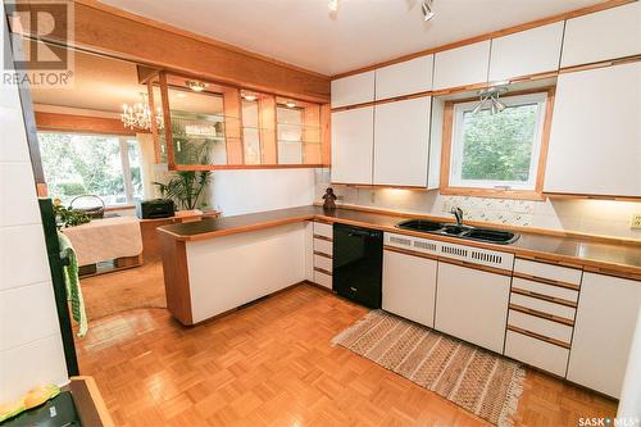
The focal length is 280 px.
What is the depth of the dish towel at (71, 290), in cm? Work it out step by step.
Edges: (64, 234), (82, 337)
Real size ≈ 39.5 cm
Size in the image = √((82 − 64)² + (337 − 234)²) = 105 px
Depth = focal length × real size / size in the image = 280 × 39.5 / 105 = 105.3 cm
